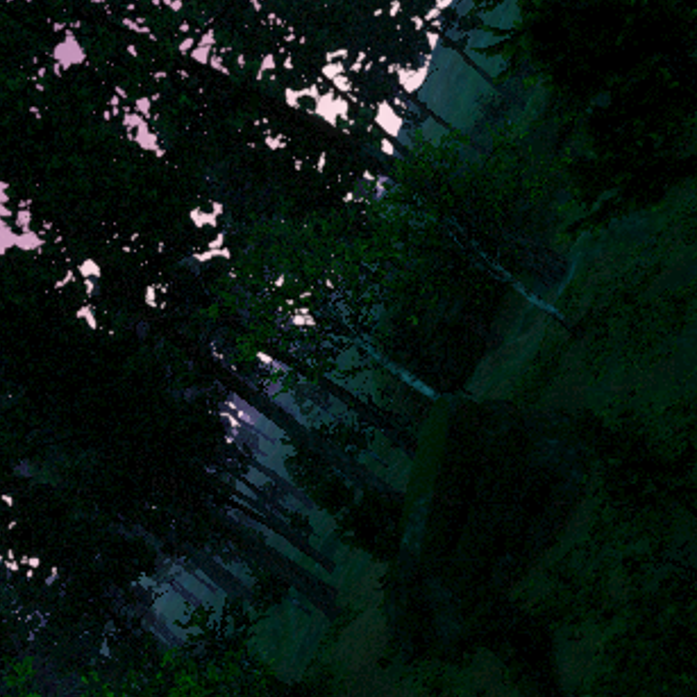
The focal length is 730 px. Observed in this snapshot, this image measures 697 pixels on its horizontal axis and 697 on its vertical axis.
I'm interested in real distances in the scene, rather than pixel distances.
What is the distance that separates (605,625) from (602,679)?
6.27ft

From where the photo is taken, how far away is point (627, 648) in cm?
1559

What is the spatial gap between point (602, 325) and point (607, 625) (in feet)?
47.0

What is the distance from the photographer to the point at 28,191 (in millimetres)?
41592

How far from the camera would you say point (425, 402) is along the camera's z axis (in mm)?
56549

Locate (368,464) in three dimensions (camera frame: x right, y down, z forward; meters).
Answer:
(1.64, 10.77, 65.98)

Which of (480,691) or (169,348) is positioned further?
(169,348)

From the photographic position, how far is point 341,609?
1506 inches

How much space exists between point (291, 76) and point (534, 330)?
95.4ft

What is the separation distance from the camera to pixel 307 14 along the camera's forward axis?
58995 mm

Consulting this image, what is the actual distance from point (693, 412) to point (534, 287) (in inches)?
1253

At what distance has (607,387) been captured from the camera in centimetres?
2579

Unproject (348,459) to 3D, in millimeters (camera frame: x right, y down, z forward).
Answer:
(-126, 6252, 39746)

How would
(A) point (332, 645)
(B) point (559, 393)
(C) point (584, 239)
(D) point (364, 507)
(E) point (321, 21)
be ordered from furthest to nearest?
1. (E) point (321, 21)
2. (C) point (584, 239)
3. (A) point (332, 645)
4. (B) point (559, 393)
5. (D) point (364, 507)

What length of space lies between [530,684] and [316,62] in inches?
2106

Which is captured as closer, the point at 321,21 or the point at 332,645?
the point at 332,645

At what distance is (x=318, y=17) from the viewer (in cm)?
5941

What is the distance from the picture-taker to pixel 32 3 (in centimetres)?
4021

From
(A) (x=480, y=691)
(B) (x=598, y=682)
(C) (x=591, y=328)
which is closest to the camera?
(B) (x=598, y=682)

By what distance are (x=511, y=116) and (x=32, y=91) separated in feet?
167

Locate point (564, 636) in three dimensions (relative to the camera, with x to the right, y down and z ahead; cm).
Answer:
(533, 728, 1823)

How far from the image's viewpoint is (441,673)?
23023 mm

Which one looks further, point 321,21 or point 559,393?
point 321,21
